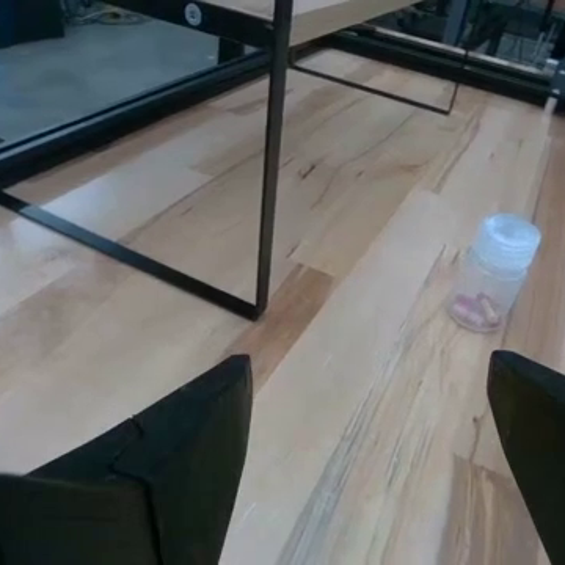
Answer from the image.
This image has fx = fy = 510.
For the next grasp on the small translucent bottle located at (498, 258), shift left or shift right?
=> right
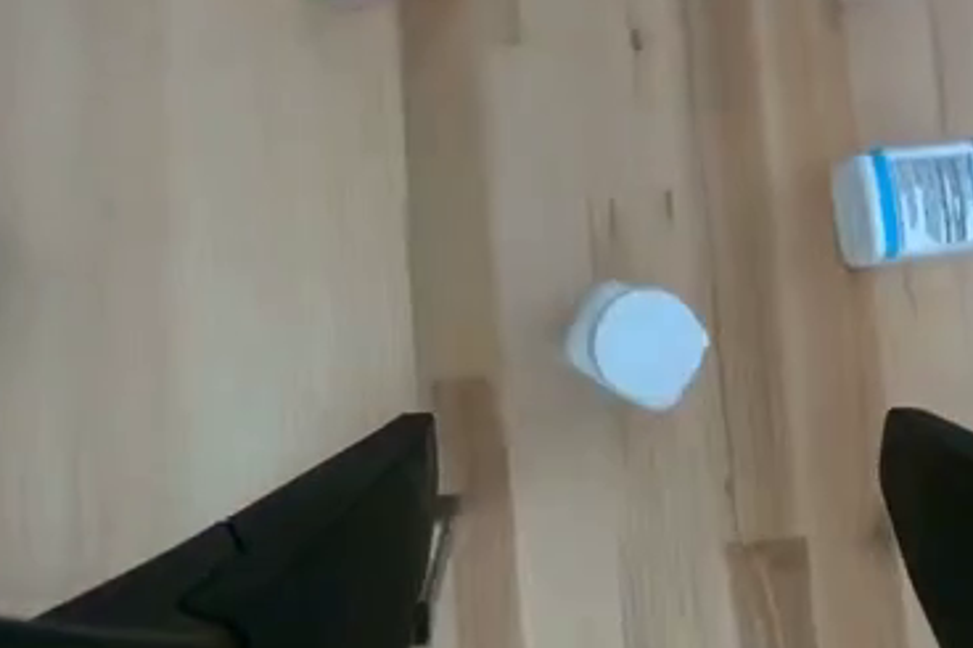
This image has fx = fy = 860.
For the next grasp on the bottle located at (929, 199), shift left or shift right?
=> right
